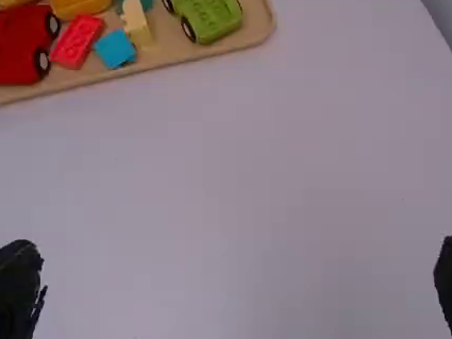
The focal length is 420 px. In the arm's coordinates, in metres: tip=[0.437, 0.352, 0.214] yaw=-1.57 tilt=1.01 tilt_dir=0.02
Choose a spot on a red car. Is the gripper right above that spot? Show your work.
Red car: at (14, 52)
Going straight down, the gripper lands at: (252, 334)
Gap right in the image ≈ -0.233 m
Gap up in the image ≈ 0.245 m
Image right, in the arm's axes = (cos(yaw), sin(yaw)) = (cos(-1.57), sin(-1.57)) = (0.001, -1.000)
Image up, in the arm's axes = (-sin(yaw), cos(yaw)) = (1.000, 0.001)
Move = gap right · image right + gap up · image up = -0.233 · (0.001, -1.000) + 0.245 · (1.000, 0.001) = (0.245, 0.233) m
New position = tip + move = (0.437, 0.352) + (0.245, 0.233) = (0.682, 0.585) m
Distance to move = √(0.245² + 0.233²) = 0.338 m
Lined up (within 0.02 m)? 0.338 ≥ 0.02, so no
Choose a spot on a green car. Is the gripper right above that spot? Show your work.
Green car: at (205, 9)
Going straight down, the gripper lands at: (252, 334)
Gap right in the image ≈ -0.043 m
Gap up in the image ≈ 0.297 m
Image right, in the arm's axes = (cos(yaw), sin(yaw)) = (cos(-1.57), sin(-1.57)) = (0.001, -1.000)
Image up, in the arm's axes = (-sin(yaw), cos(yaw)) = (1.000, 0.001)
Move = gap right · image right + gap up · image up = -0.043 · (0.001, -1.000) + 0.297 · (1.000, 0.001) = (0.297, 0.043) m
New position = tip + move = (0.437, 0.352) + (0.297, 0.043) = (0.734, 0.395) m
Distance to move = √(0.297² + 0.043²) = 0.300 m
Lined up (within 0.02 m)? 0.300 ≥ 0.02, so no
